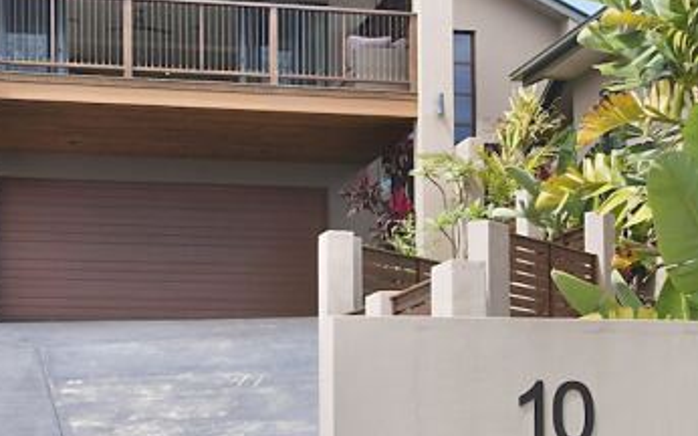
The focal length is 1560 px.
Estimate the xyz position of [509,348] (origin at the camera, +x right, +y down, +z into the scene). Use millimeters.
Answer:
(1002, 812, 9787)

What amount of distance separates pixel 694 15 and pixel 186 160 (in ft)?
43.0

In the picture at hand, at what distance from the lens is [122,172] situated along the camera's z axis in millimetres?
23030

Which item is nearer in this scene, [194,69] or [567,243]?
[567,243]

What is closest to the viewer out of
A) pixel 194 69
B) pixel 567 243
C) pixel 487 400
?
pixel 487 400

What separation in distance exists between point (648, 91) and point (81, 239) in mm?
11964

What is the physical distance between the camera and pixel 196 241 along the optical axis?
23237 mm

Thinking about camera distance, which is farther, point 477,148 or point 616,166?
point 477,148

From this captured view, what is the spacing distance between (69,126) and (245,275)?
3.84 meters

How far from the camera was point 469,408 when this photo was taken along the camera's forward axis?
382 inches

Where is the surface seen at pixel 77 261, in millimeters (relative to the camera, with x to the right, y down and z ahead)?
(-3915, 624, 22663)

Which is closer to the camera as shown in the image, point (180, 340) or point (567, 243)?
point (567, 243)

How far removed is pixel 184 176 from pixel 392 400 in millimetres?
14035

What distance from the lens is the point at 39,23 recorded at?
21392 mm

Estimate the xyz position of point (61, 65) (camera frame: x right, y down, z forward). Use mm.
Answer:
(-3525, -1868, 19174)

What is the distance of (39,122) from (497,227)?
10.9 meters

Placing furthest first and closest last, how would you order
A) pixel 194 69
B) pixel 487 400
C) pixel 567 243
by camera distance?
pixel 194 69, pixel 567 243, pixel 487 400

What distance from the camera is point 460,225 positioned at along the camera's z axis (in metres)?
18.7

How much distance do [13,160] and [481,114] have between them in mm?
7280

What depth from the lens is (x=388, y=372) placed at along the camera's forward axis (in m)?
9.61

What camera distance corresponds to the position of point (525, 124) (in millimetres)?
19127

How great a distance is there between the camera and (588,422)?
9859 millimetres

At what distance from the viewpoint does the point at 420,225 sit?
19.7m
